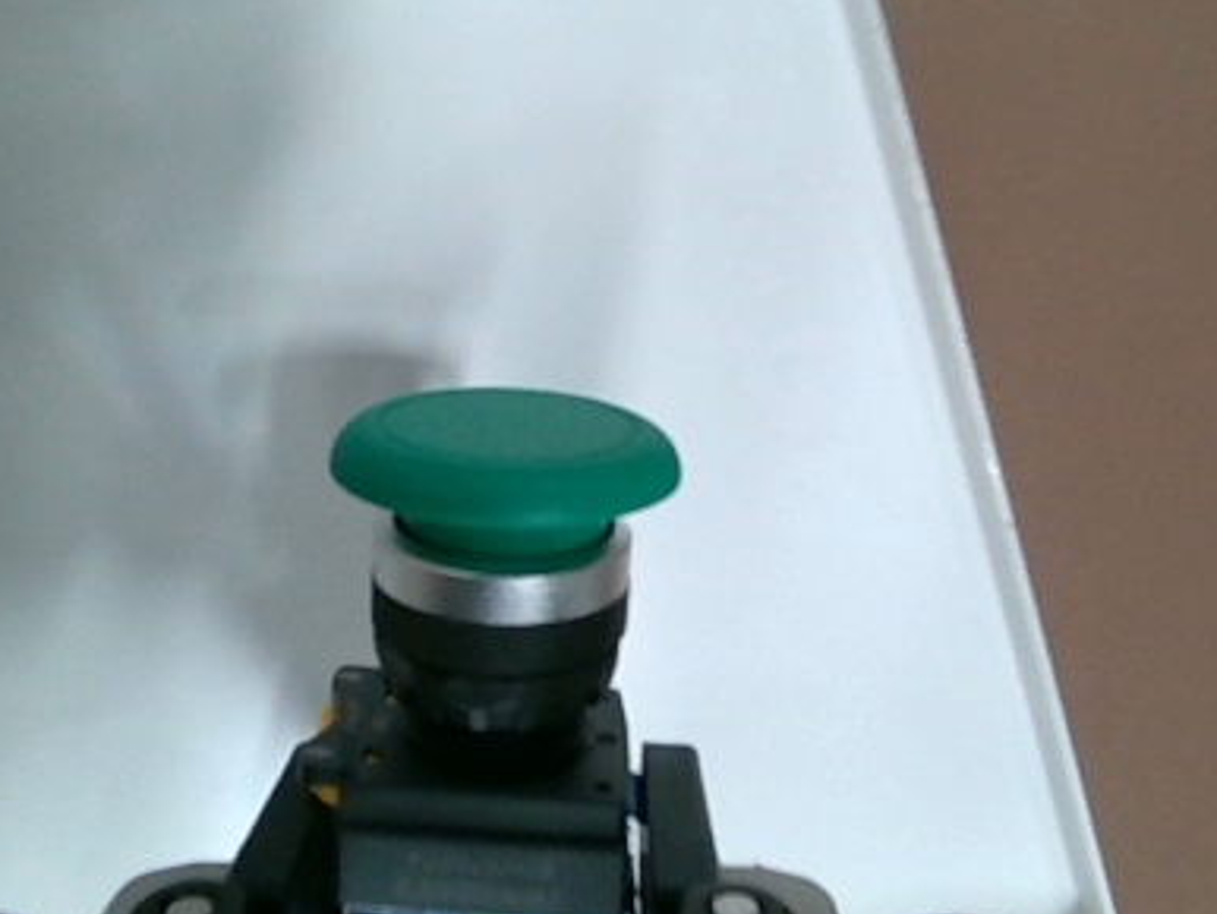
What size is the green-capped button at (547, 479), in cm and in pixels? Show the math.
Real size ≈ 3.7 cm
Opposite edges: (338, 479), (676, 479)
Size in the image = 676 - 338 = 338 px
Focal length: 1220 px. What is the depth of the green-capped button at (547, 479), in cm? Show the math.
Depth = focal length · real size / size in the image = 1220 · 3.7 / 338 = 13.4 cm
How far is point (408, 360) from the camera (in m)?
0.211
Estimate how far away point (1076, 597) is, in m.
0.313
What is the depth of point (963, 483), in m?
0.249
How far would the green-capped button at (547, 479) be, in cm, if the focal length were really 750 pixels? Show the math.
Depth = focal length · real size / size in the image = 750 · 3.7 / 338 = 8.2 cm
